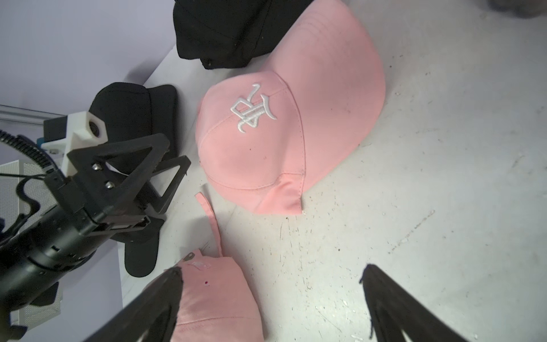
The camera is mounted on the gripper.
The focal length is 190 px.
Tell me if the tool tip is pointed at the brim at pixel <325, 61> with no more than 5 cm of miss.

no

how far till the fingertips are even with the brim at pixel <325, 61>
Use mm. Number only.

139

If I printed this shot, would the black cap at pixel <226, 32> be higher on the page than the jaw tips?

yes

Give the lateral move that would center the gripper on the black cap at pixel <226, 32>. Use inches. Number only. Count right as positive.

-2.3

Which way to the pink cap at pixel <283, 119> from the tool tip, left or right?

right

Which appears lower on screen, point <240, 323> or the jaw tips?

point <240, 323>

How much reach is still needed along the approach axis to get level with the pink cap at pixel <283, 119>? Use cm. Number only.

13.5

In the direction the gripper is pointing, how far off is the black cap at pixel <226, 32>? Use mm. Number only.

228

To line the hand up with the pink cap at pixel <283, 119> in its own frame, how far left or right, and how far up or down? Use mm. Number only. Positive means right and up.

[13, 41]

